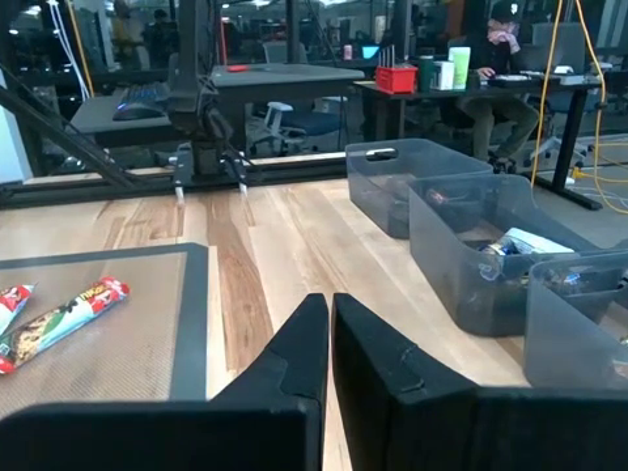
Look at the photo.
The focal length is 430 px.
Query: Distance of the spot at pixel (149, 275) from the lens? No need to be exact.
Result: Approximately 47 cm.
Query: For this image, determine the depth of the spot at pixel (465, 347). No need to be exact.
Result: It's about 35 cm away.
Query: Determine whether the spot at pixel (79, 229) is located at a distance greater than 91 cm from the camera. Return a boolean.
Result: false
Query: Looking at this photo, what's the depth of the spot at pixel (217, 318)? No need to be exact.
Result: Maybe 39 cm.
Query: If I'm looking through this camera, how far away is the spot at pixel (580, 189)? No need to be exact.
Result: The spot at pixel (580, 189) sits about 324 cm away.
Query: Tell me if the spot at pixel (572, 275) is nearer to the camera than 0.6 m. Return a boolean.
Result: true
